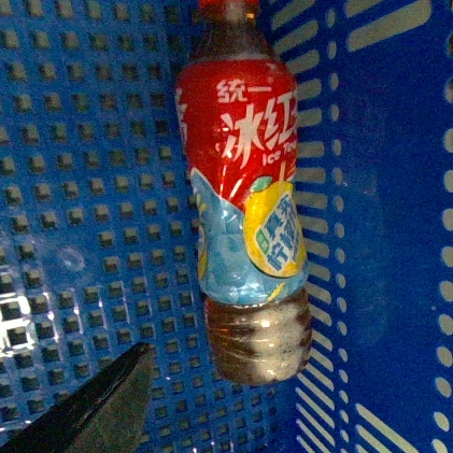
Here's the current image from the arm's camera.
1. Would the gripper come within 20 mm of the iced-tea bottle at column 248, row 203 if it went straight ahead?
A) No
B) Yes
A)
2. Quick question: if the gripper goes left, does it move toward the blue plastic basket at column 42, row 163?
A) No
B) Yes
B)
